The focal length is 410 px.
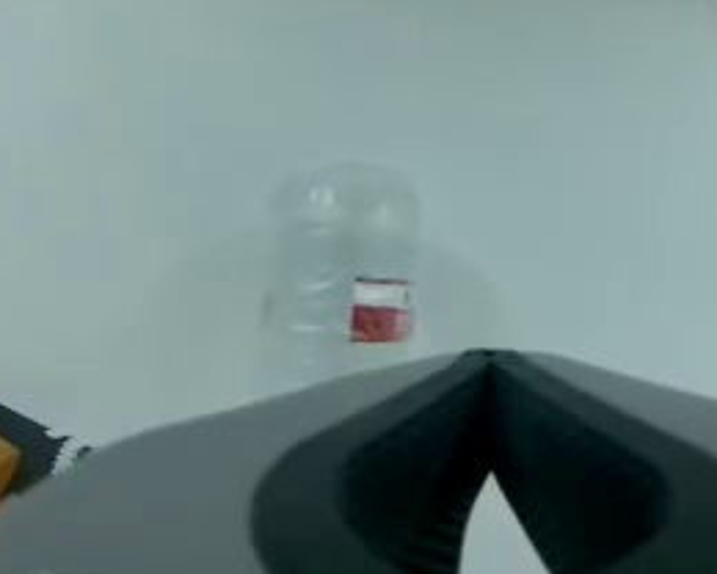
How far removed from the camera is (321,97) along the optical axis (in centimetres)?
95.4

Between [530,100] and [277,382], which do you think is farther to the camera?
[530,100]

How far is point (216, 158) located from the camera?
98.4cm

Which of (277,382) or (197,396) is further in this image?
(197,396)

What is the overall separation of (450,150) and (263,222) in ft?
1.51

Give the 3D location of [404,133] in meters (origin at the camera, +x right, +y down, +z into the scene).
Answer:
(0.095, -0.353, 0.932)

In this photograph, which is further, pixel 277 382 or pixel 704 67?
pixel 704 67

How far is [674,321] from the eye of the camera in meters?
0.86

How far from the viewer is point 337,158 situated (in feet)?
3.11

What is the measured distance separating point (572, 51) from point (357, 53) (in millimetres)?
587

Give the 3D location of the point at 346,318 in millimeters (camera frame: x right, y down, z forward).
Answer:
(-19, 47, 656)

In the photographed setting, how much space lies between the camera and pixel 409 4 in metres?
0.93

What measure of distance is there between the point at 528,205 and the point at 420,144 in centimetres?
29.4

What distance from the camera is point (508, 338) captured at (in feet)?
2.98

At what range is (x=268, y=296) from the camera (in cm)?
70.8

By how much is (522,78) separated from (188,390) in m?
1.09

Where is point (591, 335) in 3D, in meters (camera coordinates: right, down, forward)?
(0.521, 0.139, 0.885)

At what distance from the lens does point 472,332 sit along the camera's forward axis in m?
0.92

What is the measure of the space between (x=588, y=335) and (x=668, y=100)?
698 millimetres

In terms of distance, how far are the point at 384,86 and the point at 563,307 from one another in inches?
26.90

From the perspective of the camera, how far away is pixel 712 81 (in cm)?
82.0
